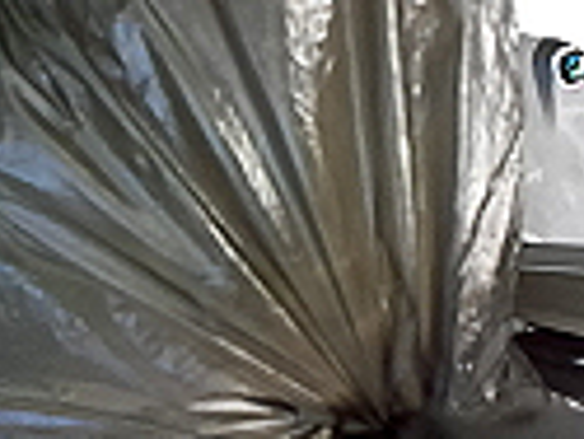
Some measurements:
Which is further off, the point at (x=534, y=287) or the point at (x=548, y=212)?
The point at (x=548, y=212).
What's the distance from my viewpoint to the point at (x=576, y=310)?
0.213 metres.
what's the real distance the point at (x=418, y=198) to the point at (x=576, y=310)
0.140 metres.
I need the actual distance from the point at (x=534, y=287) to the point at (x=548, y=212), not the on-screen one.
0.359 metres.
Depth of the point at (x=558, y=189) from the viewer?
0.542 metres.
